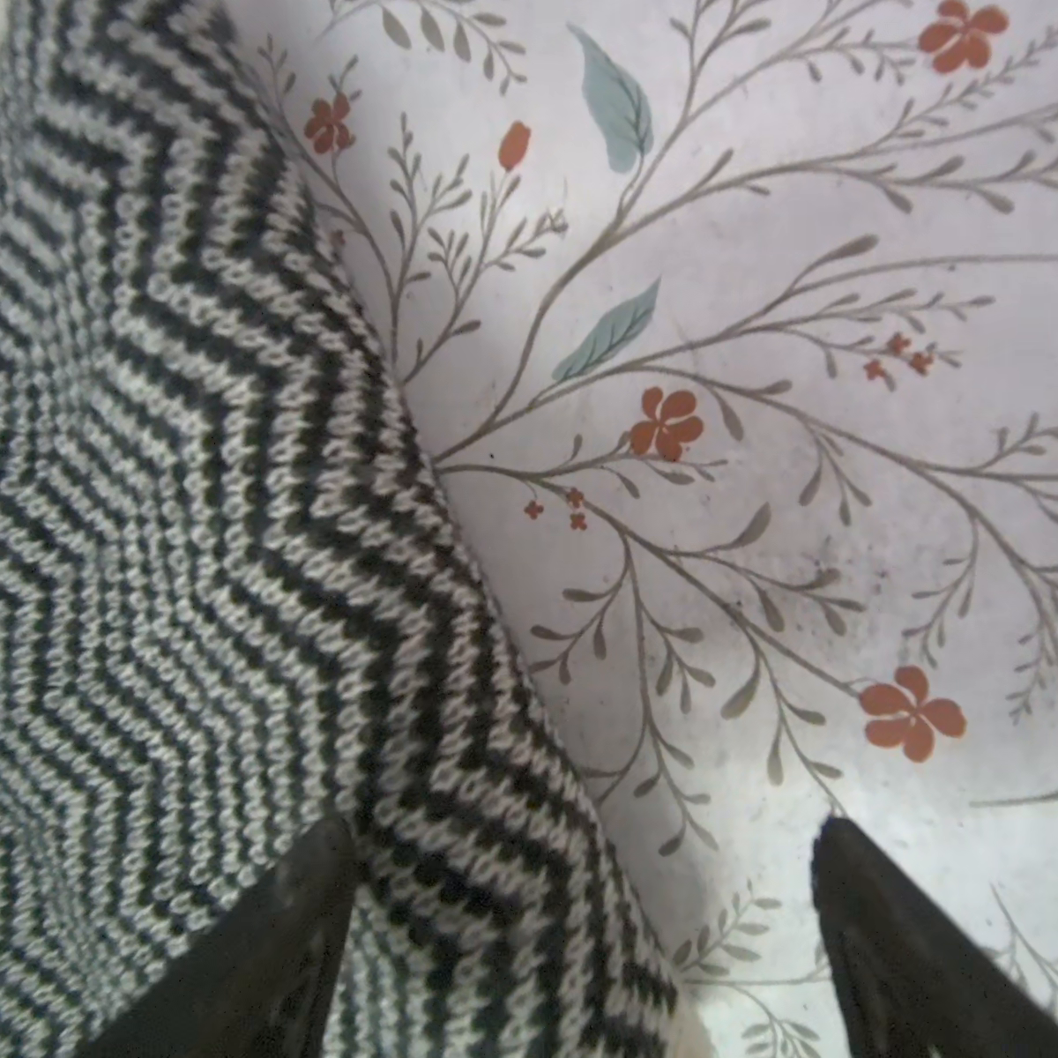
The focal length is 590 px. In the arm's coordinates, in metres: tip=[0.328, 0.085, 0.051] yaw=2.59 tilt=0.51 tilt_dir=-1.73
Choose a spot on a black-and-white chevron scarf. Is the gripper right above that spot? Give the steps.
Black-and-white chevron scarf: pixel (125, 629)
Going straight down, the gripper lands at: (625, 758)
Error right in the image ≈ -0.107 m
Error up in the image ≈ 0.027 m
Image right, in the arm's axes = (cos(yaw), sin(yaw)) = (cos(2.59), sin(2.59)) = (-0.852, 0.524)
Image up, in the arm's axes = (-sin(yaw), cos(yaw)) = (-0.524, -0.852)
Move = error right × image right + error up × image up = -0.107 × (-0.852, 0.524) + 0.027 × (-0.524, -0.852) = (0.077, -0.079) m
New position = tip + move = (0.328, 0.085) + (0.077, -0.079) = (0.405, 0.006) m
Distance to move = √(0.077² + (-0.079)²) = 0.110 m
Lined up (within 0.02 m)? 0.110 ≥ 0.02, so no
